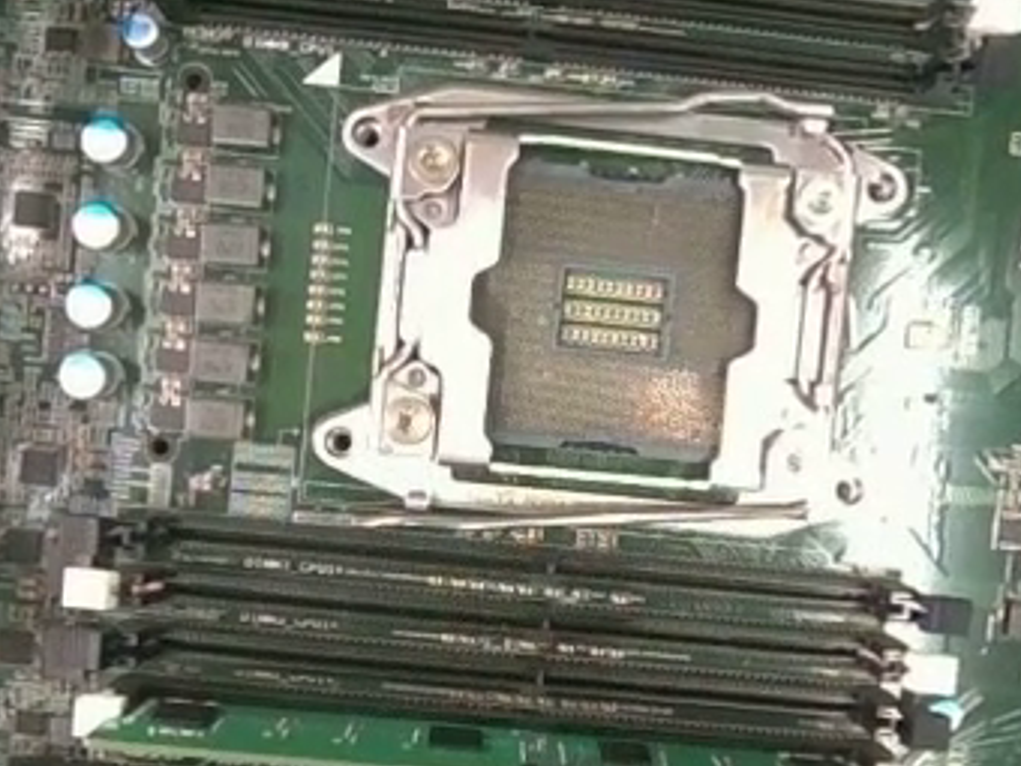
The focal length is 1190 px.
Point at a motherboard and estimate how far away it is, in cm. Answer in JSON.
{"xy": [493, 292], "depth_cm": 21.3}
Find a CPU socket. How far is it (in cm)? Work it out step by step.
Pixel: (620, 277)
Opposite edges: (607, 501), (612, 102)
Span in the image = √((612 - 607)² + (501 - 102)²) = 399 px
Actual span ≈ 7.2 cm
Depth = focal length · actual span / span in the image = 1190 · 7.2 / 399 = 21.5 cm
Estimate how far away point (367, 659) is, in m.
0.216
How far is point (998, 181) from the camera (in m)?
0.219
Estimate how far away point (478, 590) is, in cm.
21.7
